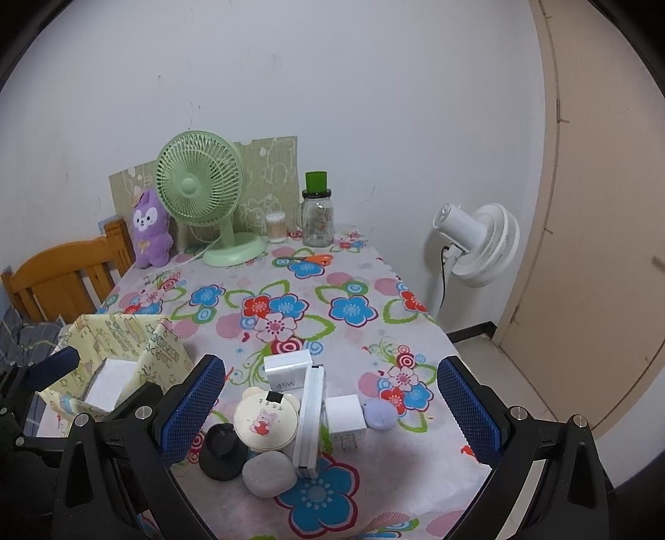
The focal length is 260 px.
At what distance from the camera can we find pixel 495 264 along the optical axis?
61.2cm

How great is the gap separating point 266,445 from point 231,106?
0.733 m

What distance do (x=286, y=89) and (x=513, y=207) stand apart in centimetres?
99.4

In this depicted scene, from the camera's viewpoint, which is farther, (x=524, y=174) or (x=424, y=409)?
(x=524, y=174)

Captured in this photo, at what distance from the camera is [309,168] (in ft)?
2.186

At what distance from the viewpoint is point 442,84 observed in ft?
1.872

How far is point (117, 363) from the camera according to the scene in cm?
28.8

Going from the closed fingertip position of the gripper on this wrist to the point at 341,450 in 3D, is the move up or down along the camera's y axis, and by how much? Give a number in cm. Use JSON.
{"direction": "down", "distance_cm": 13.6}

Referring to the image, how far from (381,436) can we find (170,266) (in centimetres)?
63.3

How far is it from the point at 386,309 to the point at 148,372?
0.366 metres

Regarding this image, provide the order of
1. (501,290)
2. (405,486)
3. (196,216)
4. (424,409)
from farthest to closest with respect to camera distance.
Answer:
(501,290) → (196,216) → (424,409) → (405,486)

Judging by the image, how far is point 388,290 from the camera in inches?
18.72

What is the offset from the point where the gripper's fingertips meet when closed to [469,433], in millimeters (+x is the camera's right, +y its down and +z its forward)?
(50, 18, -57)

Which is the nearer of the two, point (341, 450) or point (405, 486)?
point (405, 486)

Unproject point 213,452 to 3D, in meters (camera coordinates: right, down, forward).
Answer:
(-0.125, 0.179, 0.210)

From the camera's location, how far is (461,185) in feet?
2.564

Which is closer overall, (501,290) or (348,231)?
(348,231)

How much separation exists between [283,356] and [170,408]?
224 mm

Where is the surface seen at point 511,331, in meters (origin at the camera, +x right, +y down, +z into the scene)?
(0.980, 0.253, 1.116)

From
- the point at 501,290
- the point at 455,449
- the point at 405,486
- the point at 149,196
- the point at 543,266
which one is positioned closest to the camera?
the point at 405,486

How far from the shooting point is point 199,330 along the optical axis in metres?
0.384

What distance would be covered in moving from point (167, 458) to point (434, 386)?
30.8 cm

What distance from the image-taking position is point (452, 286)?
1.036 meters

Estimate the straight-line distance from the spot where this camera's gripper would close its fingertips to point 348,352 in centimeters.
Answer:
22.8

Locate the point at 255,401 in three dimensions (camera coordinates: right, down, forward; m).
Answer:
(-0.085, 0.132, 0.260)

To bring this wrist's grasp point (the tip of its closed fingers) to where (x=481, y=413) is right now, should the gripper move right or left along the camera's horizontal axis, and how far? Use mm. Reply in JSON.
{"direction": "right", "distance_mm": 50}

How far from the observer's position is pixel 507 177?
791mm
